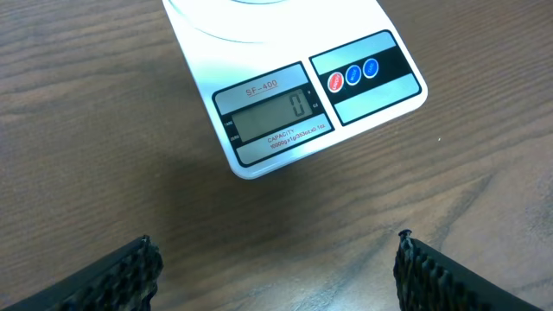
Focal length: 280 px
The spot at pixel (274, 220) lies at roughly 185 mm from the camera.
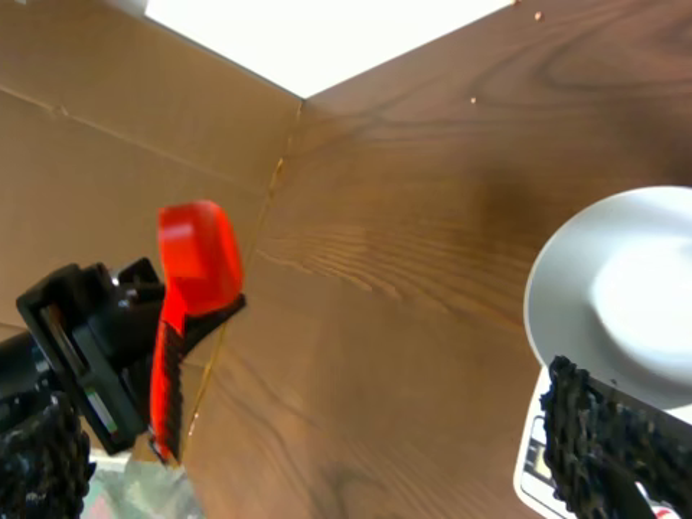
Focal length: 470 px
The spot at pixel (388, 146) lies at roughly 658 mm from the camera.
